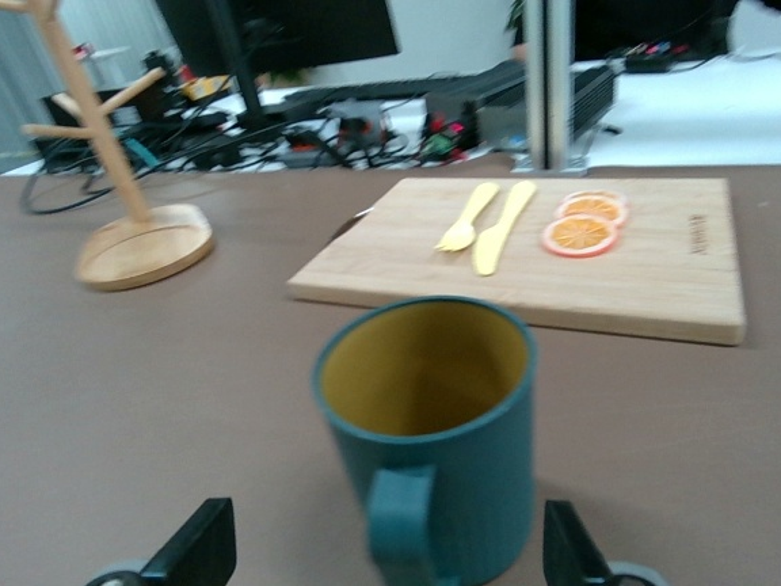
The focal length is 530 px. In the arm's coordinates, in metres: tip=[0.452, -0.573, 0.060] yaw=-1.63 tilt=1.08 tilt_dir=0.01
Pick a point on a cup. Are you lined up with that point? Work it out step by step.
Cup: pixel (430, 449)
Where the gripper would land if lowered straight down: (389, 530)
Gap right in the picture ≈ 0.016 m
Gap up in the picture ≈ 0.012 m
Picture right, in the arm's axes = (cos(yaw), sin(yaw)) = (cos(-1.63), sin(-1.63)) = (-0.059, -0.998)
Picture up, in the arm's axes = (-sin(yaw), cos(yaw)) = (0.998, -0.059)
Move = gap right × picture right + gap up × picture up = 0.016 × (-0.059, -0.998) + 0.012 × (0.998, -0.059) = (0.011, -0.017) m
Goal = tip + move = (0.452, -0.573) + (0.011, -0.017) = (0.463, -0.590) m
Length of the move = √(0.011² + (-0.017)²) = 0.02025 m
Lined up (within 0.02 m)? 0.02025 ≥ 0.02, so no
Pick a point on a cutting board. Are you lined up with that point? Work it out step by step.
Cutting board: pixel (552, 259)
Where the gripper would land if lowered straight down: (389, 530)
Gap right in the picture ≈ 0.106 m
Gap up in the picture ≈ 0.260 m
Picture right, in the arm's axes = (cos(yaw), sin(yaw)) = (cos(-1.63), sin(-1.63)) = (-0.059, -0.998)
Picture up, in the arm's axes = (-sin(yaw), cos(yaw)) = (0.998, -0.059)
Move = gap right × picture right + gap up × picture up = 0.106 × (-0.059, -0.998) + 0.260 × (0.998, -0.059) = (0.253, -0.121) m
Goal = tip + move = (0.452, -0.573) + (0.253, -0.121) = (0.705, -0.694) m
Length of the move = √(0.253² + (-0.121)²) = 0.280 m
Lined up (within 0.02 m)? 0.280 ≥ 0.02, so no
